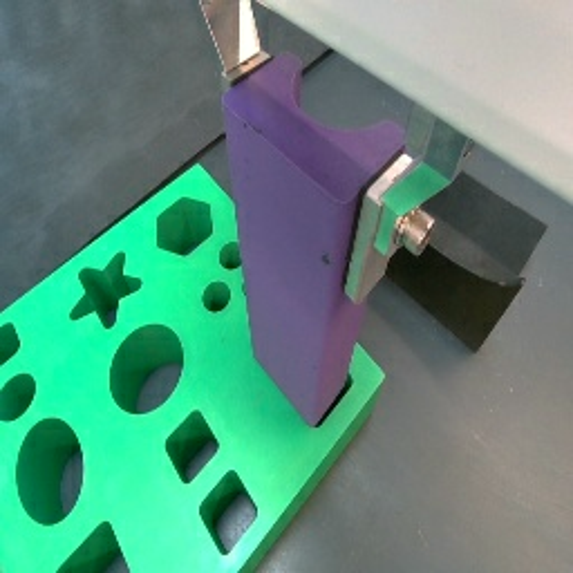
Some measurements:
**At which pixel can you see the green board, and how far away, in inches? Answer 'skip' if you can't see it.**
(113, 359), 9.9 inches

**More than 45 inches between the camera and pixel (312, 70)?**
nope

